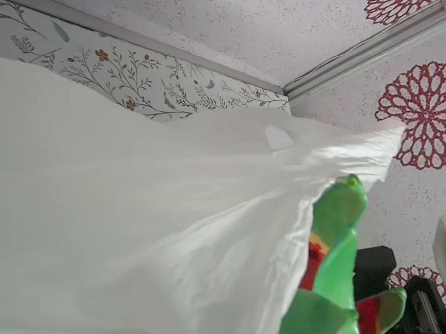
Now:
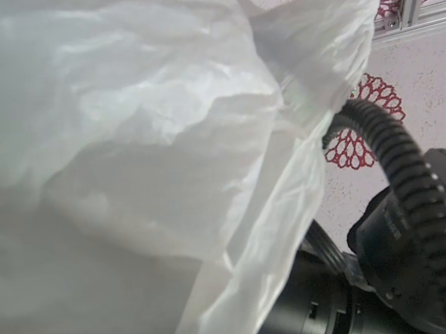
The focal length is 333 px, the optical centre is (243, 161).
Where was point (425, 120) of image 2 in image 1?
out of view
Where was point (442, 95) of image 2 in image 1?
out of view
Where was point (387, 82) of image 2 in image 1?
out of view
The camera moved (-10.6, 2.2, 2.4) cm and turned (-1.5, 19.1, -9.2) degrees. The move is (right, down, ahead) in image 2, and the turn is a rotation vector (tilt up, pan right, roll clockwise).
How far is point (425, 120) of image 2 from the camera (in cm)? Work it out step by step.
In image 1: out of view, so can't triangulate
Depth ≈ 71.8 cm
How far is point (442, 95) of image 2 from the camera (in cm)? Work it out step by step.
In image 1: out of view, so can't triangulate
Depth ≈ 71.2 cm
